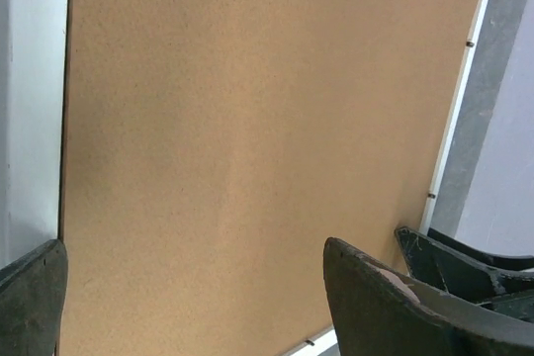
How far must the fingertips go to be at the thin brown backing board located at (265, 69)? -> 11.1 centimetres
